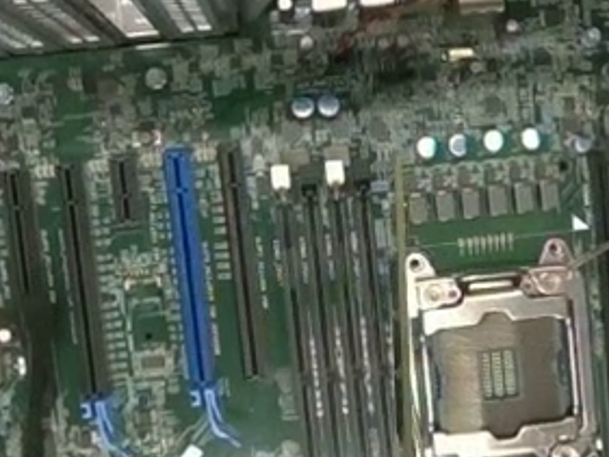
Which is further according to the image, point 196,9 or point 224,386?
point 224,386

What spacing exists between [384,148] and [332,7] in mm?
57

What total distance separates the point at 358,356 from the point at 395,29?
5.08 inches

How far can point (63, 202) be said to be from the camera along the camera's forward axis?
0.329 m

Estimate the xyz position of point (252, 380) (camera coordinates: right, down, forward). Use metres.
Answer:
(-0.020, 0.060, 0.336)

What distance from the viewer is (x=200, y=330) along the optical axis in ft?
1.083

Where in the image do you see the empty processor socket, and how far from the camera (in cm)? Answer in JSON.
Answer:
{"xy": [501, 360], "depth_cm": 33.5}

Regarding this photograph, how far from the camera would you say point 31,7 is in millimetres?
259

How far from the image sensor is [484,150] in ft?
1.093

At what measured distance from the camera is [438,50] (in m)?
0.334

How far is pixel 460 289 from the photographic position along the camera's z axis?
0.334m

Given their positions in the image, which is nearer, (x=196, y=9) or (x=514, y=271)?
(x=196, y=9)

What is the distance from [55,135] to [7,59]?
3.4cm

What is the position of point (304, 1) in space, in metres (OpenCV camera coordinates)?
(0.000, -0.088, 0.334)

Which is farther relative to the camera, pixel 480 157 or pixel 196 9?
pixel 480 157

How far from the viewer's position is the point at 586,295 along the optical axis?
1.101 feet

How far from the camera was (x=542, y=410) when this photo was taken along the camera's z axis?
336mm

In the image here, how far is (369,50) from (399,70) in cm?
1.4
